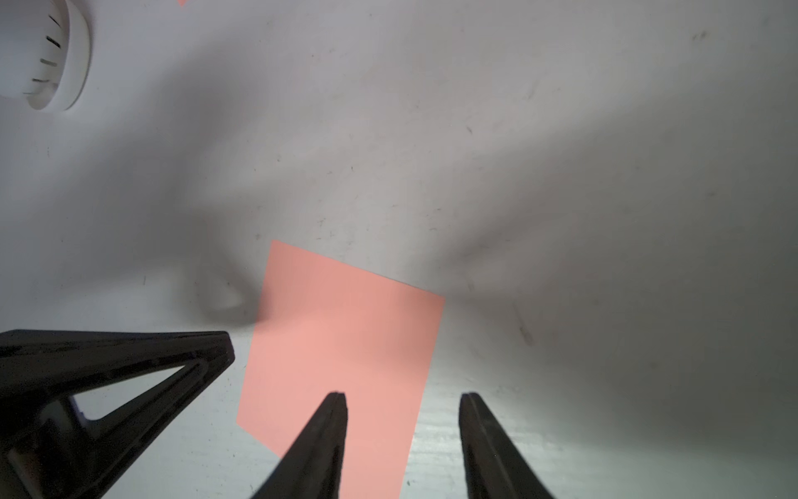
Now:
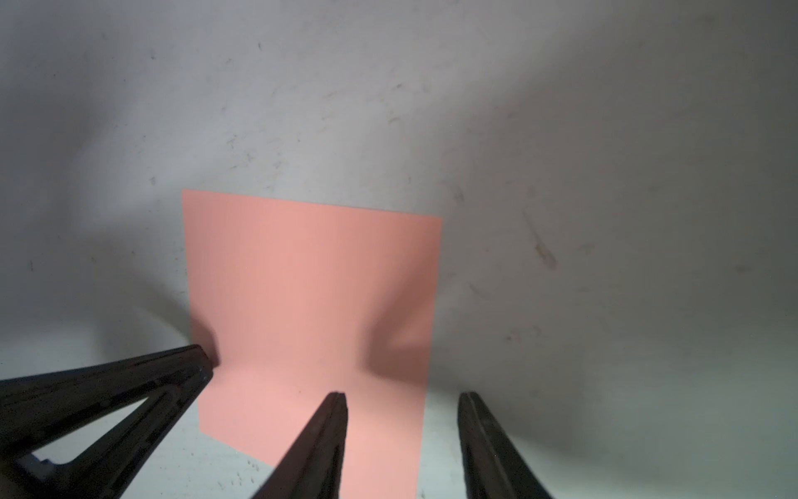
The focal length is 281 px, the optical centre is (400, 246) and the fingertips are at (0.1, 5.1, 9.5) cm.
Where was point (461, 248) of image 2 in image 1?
[465, 320]
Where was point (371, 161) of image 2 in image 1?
[414, 252]
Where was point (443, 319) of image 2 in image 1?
[440, 368]
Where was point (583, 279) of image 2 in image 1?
[549, 355]
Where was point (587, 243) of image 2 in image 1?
[554, 331]
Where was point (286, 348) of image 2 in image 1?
[318, 370]
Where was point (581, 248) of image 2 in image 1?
[551, 333]
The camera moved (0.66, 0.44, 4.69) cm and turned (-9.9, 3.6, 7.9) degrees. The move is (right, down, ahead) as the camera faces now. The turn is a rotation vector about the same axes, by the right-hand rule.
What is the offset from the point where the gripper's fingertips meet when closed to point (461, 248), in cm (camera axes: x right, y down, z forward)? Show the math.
In image 1: (465, 320)
Lens distortion: small, but non-square pixels can throw off triangulation
Depth by eye: about 9.1 cm
Right of the camera = (x - centre x) * depth / focal length = (461 - 400) * 9.1 / 281 = 2.0 cm
Down from the camera = (y - centre y) * depth / focal length = (248 - 246) * 9.1 / 281 = 0.1 cm
Offset = (right, down, depth) - fingertips = (2.0, 0.1, 9.1) - (0.1, 5.1, 9.5) = (1.9, -5.0, -0.4) cm
If I closed now, would that point be between the fingertips? no
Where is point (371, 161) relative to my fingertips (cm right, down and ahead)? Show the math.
In image 1: (414, 252)
Lens distortion: small, but non-square pixels can throw off triangulation
Depth by eye: about 9.5 cm
Right of the camera: about -1.0 cm
Down from the camera: about -2.7 cm
Offset = (right, down, depth) - fingertips = (-1.0, -2.7, 9.5) - (0.1, 5.1, 9.5) = (-1.1, -7.8, 0.0) cm
If I closed now, would that point be between the fingertips? no
